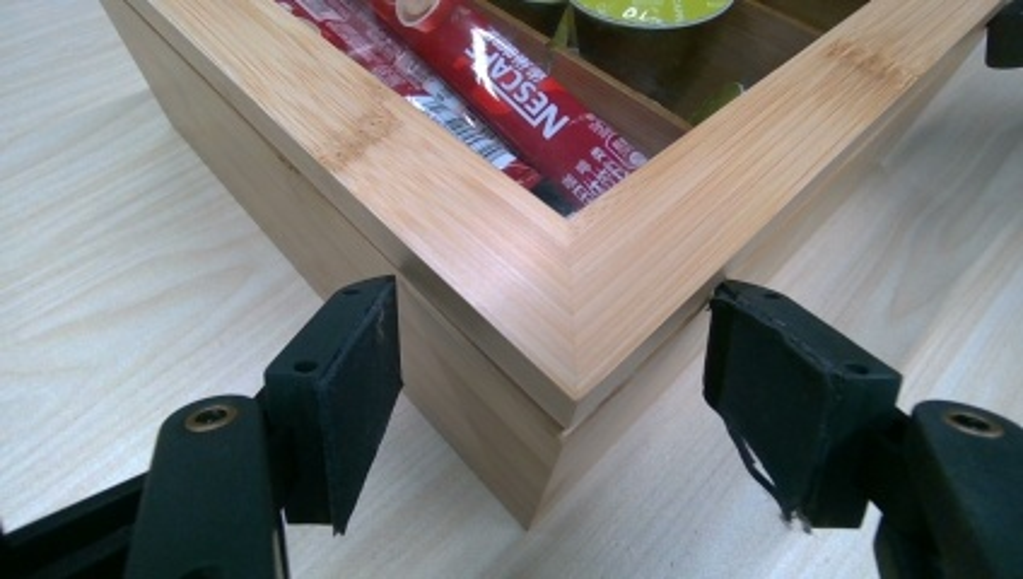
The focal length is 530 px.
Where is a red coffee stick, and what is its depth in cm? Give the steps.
Location: (565, 141)
Endpoints: (478, 113), (529, 61)
Apparent span = √((529 − 478)² + (113 − 61)²) = 73 px
Physical span ≈ 2.0 cm
Distance from the camera = focal length × physical span / apparent span = 530 × 2.0 / 73 = 14.5 cm
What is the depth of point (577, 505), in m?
0.147
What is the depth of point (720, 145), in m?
0.093
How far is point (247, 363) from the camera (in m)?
0.168
